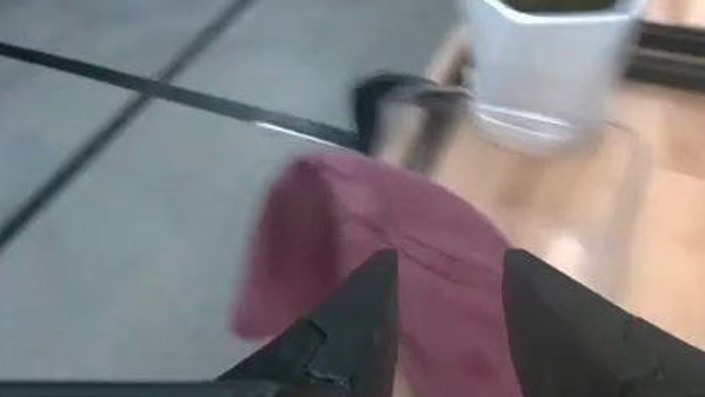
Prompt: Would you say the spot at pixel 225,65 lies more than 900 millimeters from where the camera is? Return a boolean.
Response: true

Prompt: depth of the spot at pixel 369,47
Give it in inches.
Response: approx. 78.0 inches

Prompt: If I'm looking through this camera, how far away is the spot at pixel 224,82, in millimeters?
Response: approx. 1987 millimeters

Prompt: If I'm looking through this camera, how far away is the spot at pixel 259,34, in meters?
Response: approx. 2.145 meters

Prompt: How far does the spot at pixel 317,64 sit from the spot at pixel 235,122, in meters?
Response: approx. 0.372 meters

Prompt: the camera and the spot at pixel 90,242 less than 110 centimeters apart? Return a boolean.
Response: false

